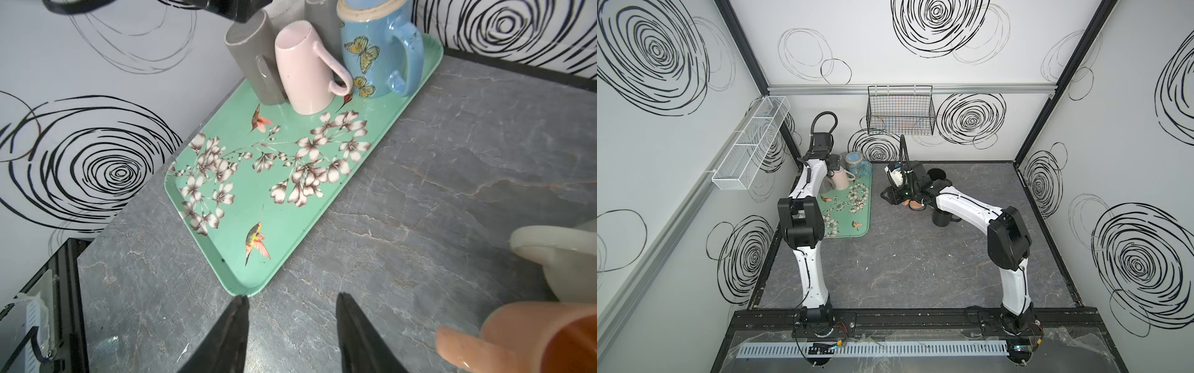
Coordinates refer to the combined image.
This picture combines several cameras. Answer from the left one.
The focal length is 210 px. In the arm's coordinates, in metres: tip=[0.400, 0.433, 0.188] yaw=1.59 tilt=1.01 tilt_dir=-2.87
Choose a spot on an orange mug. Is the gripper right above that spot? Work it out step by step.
Orange mug: pixel (529, 336)
Spot straight below the gripper: (345, 304)
Offset right in the image ~ 0.125 m
Offset up in the image ~ -0.017 m
Image right, in the arm's axes = (cos(yaw), sin(yaw)) = (cos(1.59), sin(1.59)) = (-0.019, 1.000)
Image up, in the arm's axes = (-sin(yaw), cos(yaw)) = (-1.000, -0.019)
Move = offset right * image right + offset up * image up = 0.125 * (-0.019, 1.000) + (-0.017) * (-1.000, -0.019) = (0.015, 0.125) m
Goal = tip + move = (0.400, 0.433) + (0.015, 0.125) = (0.415, 0.558) m
Length of the move = sqrt(0.015**2 + 0.125**2) = 0.126 m
Lined up (within 0.02 m)? 0.126 >= 0.02, so no
